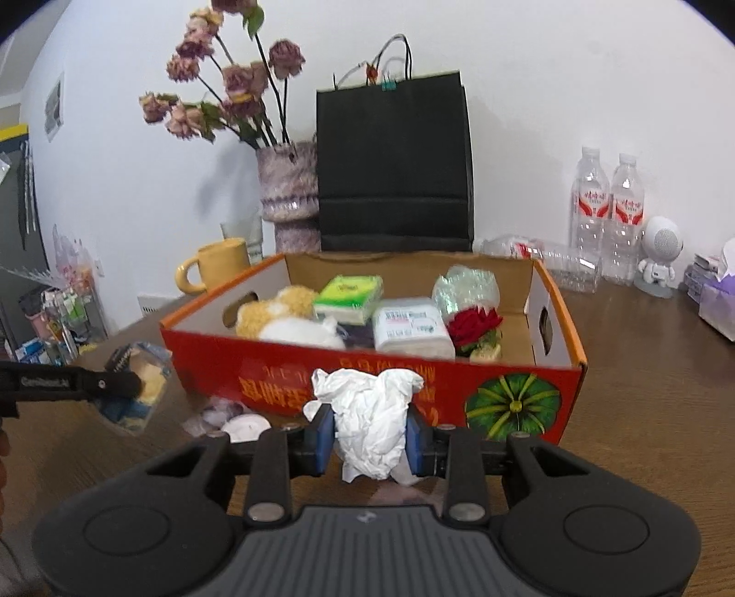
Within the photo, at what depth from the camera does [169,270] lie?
3.326 feet

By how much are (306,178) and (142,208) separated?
78.2 centimetres

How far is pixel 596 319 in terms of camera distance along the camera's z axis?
36.7 centimetres

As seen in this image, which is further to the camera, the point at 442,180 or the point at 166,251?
the point at 166,251

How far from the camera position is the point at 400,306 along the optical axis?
0.320 metres

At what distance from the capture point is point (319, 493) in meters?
0.193

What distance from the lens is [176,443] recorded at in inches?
9.24

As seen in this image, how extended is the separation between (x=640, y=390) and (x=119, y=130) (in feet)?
5.017

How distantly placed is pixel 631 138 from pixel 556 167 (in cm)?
16.8

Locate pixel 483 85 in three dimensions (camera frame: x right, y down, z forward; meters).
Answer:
(0.201, -0.432, 0.460)

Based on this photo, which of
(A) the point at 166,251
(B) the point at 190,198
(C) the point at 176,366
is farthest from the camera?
(A) the point at 166,251

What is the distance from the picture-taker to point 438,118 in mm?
428

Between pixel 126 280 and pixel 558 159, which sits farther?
pixel 126 280

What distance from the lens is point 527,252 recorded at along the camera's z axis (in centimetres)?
47.9

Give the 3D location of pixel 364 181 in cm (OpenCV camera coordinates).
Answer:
(-0.7, -24.4, 51.9)

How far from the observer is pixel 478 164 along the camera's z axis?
53.6 centimetres

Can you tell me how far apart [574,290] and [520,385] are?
0.365 m

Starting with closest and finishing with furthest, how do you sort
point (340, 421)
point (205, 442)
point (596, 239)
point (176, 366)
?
point (205, 442), point (340, 421), point (176, 366), point (596, 239)

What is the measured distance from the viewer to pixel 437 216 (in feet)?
1.626

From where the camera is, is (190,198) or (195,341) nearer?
(195,341)

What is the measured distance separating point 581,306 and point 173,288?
1.170 meters

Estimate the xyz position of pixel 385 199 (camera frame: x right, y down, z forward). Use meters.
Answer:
(0.027, -0.211, 0.518)

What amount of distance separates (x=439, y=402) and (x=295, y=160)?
52.4 centimetres
